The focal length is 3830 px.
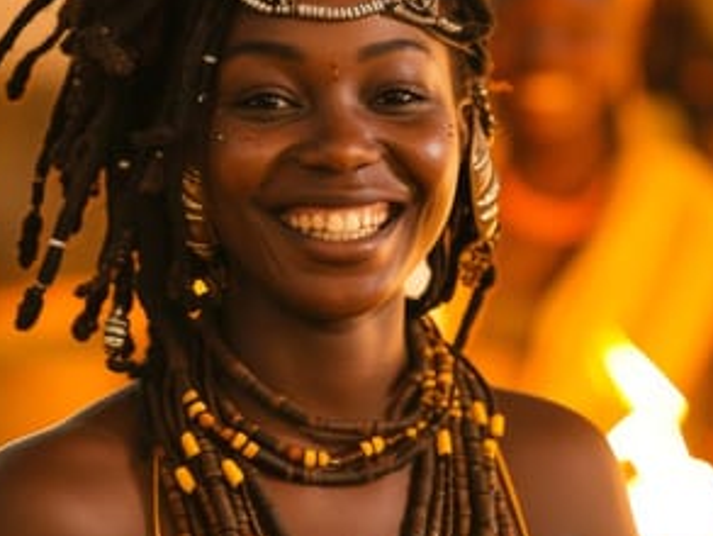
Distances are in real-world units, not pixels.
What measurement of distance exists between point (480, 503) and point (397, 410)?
0.12 meters

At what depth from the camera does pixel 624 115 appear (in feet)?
35.9

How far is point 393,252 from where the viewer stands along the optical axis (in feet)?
11.8

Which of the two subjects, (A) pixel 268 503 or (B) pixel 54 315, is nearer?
(A) pixel 268 503

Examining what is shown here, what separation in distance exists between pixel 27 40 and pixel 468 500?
5645 mm

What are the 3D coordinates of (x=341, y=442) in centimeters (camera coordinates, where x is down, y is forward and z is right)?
(17, 369, -1)

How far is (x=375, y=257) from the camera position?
356cm

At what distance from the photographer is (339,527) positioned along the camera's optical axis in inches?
144

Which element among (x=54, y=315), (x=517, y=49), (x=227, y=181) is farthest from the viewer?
(x=517, y=49)

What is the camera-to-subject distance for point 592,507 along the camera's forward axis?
3890 millimetres

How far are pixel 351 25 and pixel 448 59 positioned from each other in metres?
0.21

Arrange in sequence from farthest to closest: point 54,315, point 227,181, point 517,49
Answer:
1. point 517,49
2. point 54,315
3. point 227,181

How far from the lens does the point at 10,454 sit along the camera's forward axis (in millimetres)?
3620

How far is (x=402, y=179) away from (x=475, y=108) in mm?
251

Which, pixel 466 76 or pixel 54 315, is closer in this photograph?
pixel 466 76

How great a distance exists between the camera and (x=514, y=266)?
10.2m

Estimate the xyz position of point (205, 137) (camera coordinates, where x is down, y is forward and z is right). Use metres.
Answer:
(-0.12, 3.57, -0.14)

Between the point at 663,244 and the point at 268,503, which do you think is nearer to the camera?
the point at 268,503

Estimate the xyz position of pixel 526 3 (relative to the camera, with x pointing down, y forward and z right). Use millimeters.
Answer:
(-686, 9963, 442)

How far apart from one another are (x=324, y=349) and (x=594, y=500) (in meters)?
0.38

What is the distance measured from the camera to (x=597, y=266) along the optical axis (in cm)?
1020

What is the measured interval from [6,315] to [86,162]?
5.20m

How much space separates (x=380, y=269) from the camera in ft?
11.7
